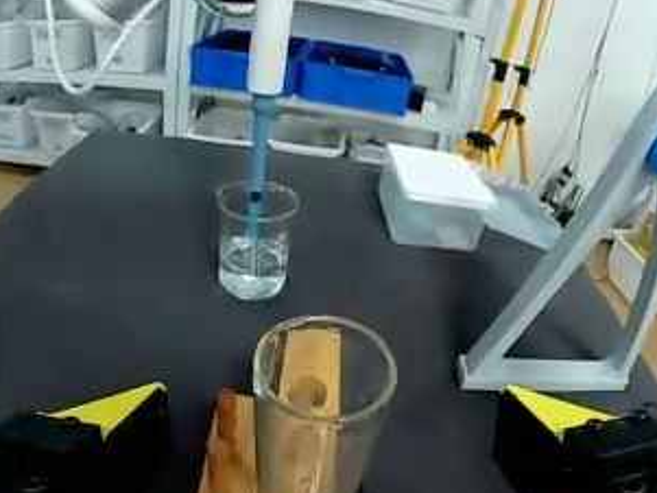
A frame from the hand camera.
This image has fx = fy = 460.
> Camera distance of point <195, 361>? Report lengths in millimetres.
I'd estimate 316 mm.
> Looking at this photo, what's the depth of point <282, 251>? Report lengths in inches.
14.6 in from the camera.
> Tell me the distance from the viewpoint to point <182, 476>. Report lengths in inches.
Roughly 9.4 in.
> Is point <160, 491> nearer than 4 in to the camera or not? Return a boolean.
false
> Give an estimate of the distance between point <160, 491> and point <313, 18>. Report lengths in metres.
That's roughly 2.179 m.
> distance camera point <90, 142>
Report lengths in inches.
I'd estimate 23.4 in.
